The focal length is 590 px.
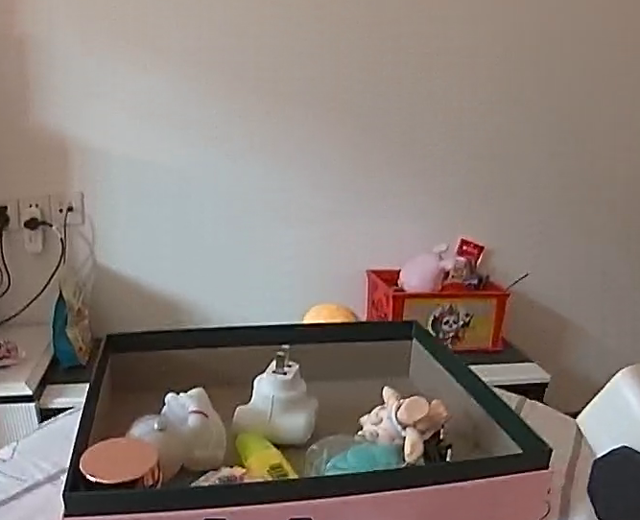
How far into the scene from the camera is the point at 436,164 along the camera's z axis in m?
1.57

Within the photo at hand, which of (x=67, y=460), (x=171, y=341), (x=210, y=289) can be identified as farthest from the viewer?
(x=210, y=289)

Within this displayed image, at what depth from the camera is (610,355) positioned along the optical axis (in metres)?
1.84

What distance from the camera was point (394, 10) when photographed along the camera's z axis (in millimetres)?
1464

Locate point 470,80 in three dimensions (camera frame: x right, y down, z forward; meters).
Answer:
(0.415, -0.504, 1.543)

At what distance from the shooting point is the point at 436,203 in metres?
1.59

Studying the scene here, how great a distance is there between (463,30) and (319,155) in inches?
21.66

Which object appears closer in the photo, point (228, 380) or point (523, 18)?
point (228, 380)

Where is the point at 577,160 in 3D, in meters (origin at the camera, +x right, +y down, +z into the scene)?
(0.775, -0.328, 1.662)

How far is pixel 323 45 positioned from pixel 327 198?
1.306 feet

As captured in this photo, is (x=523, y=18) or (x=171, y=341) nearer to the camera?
(x=171, y=341)

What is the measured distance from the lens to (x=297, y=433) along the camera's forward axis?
1.311ft

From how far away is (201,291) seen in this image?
149.2 centimetres

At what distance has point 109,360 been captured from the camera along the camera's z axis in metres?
0.46

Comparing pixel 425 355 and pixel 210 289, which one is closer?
pixel 425 355

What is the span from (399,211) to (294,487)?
133.0cm

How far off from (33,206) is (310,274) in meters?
0.73

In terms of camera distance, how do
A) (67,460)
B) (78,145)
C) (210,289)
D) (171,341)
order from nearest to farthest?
1. (67,460)
2. (171,341)
3. (78,145)
4. (210,289)

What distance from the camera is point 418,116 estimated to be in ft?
5.02

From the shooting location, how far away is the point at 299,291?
1.55m

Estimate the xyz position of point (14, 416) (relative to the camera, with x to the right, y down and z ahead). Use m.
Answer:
(-0.624, 0.303, 1.063)

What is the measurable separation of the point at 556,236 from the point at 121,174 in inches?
48.54

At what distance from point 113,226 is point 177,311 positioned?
273 millimetres
